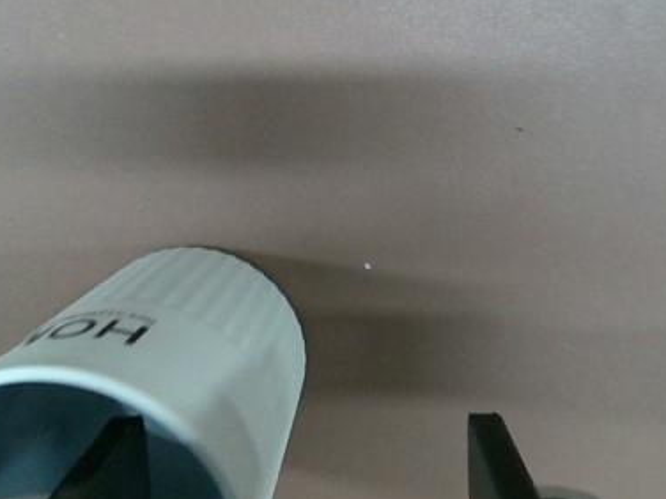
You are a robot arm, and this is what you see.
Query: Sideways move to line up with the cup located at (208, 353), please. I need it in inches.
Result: 1.0 inches left.
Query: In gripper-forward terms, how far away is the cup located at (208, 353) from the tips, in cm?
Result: 0.8 centimetres.
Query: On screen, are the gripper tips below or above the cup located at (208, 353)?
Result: Below.
